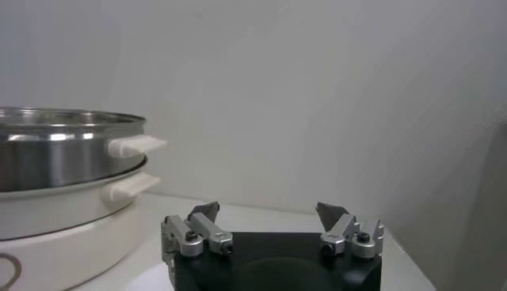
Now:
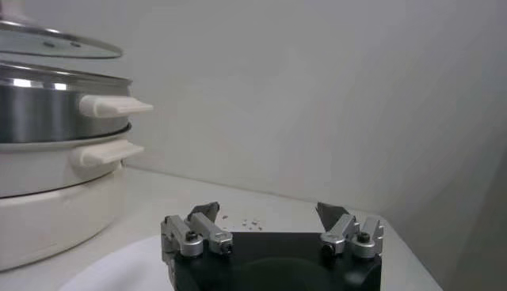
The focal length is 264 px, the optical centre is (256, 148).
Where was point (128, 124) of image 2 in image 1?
[145, 157]
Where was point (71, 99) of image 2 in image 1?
[100, 145]
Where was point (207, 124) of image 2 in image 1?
[213, 148]
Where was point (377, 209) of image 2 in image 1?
[377, 217]
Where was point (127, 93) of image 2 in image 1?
[143, 131]
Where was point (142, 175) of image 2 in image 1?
[155, 198]
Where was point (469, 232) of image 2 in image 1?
[466, 233]
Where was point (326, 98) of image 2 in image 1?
[321, 117]
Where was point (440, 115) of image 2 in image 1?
[428, 125]
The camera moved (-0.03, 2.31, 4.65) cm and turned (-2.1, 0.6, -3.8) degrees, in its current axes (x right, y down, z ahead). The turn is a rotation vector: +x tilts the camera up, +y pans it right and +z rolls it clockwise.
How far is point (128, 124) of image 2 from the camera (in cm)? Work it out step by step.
In image 1: (145, 157)
Lens distortion: small
Without the rotation = (145, 157) rotated by (2.1, -0.6, 3.8) degrees = (142, 140)
Shift in y = 140 - 124 = 16 px
Pixels from centre = 140 - 148 = -8 px
Depth = (focal length × move down - pixels from centre × move ahead) / shift = (264 × 2.31 - (-8) × 4.65) / 16 = (609.84 - (-37.2)) / 16 = 647.04 / 16 = 40.4 cm
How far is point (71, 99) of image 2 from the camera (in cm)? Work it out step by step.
In image 1: (100, 145)
Lens distortion: small
Without the rotation = (100, 145) rotated by (2.1, -0.6, 3.8) degrees = (97, 125)
Shift in x = 97 - 71 = 26 px
Pixels from centre = 97 - 256 = -159 px
Depth = (focal length × move right - pixels from centre × move ahead) / shift = (264 × (-0.03) - (-159) × 4.65) / 26 = (-7.92 - (-739.35)) / 26 = 731.43 / 26 = 28.1 cm
